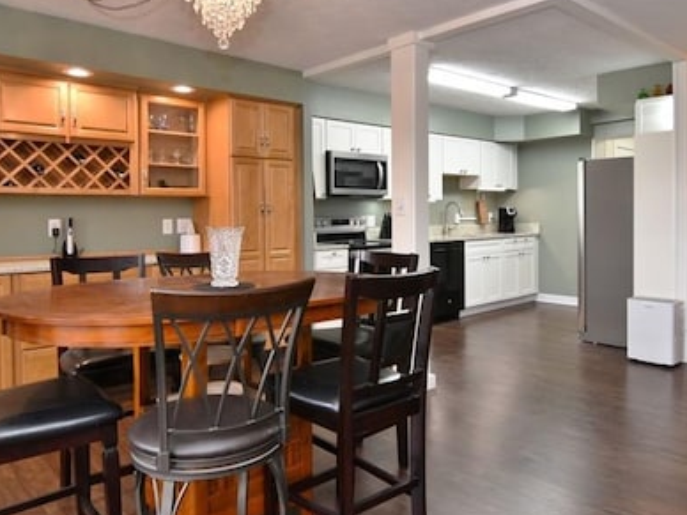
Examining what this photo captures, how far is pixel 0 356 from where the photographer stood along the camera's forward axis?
138 inches

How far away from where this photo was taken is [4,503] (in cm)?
252

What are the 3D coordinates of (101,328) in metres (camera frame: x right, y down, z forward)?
(-0.71, 0.21, 1.68)

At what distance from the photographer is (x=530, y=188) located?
25.3 feet

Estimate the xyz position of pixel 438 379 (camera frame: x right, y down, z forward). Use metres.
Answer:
(0.69, 0.88, 4.15)

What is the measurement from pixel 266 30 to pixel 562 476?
10.5ft

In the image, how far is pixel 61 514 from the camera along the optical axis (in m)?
2.41

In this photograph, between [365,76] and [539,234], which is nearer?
[365,76]

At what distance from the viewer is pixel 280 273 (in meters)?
2.91

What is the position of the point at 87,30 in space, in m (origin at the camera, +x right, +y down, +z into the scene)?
(-1.68, -1.50, 3.63)

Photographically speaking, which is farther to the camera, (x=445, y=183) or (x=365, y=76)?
(x=445, y=183)

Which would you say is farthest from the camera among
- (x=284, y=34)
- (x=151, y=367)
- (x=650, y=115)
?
(x=650, y=115)

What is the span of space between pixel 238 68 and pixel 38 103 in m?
1.46

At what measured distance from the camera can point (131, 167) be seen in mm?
4257

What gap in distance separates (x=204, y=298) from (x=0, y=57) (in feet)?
9.64

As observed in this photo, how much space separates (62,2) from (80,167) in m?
1.24

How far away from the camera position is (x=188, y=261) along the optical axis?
300 centimetres

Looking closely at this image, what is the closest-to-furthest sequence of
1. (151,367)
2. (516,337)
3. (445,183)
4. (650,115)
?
(151,367)
(650,115)
(516,337)
(445,183)

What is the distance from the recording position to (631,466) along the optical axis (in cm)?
274

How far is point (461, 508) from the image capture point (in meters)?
2.39

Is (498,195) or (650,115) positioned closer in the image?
(650,115)

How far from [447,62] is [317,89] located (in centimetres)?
128

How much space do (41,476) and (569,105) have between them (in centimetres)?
617
